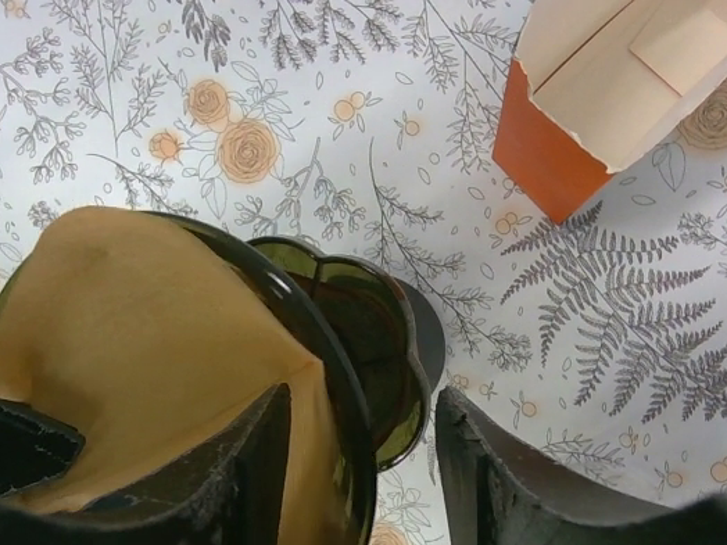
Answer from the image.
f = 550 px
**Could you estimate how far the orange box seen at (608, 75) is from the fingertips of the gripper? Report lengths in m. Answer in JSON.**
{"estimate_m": 0.256}

